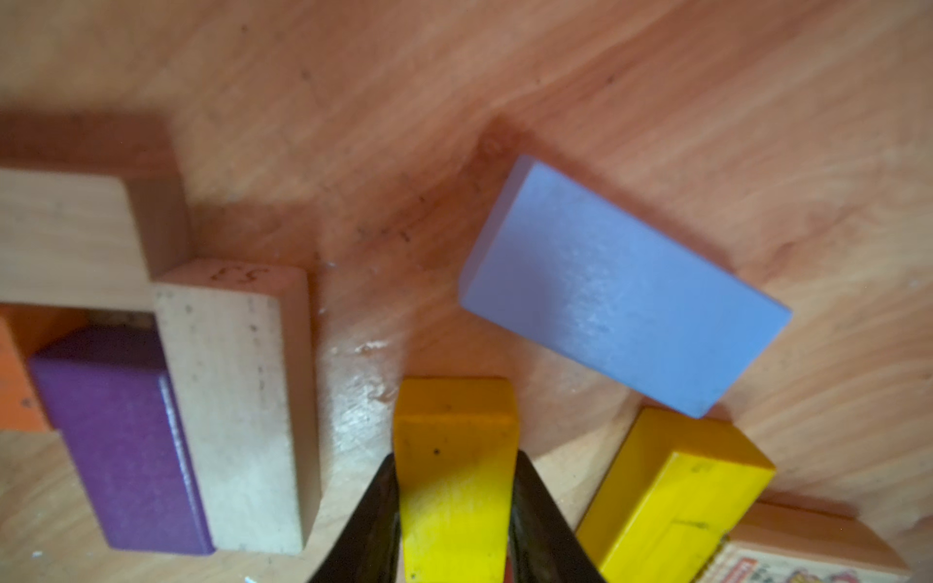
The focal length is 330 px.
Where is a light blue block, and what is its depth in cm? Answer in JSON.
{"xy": [621, 298], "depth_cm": 6.4}
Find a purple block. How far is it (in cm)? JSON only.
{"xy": [120, 443], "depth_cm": 7.8}
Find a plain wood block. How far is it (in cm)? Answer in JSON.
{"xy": [237, 403], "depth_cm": 7.4}
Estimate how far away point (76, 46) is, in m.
0.061
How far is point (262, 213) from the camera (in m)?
0.072
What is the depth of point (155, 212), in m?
0.065
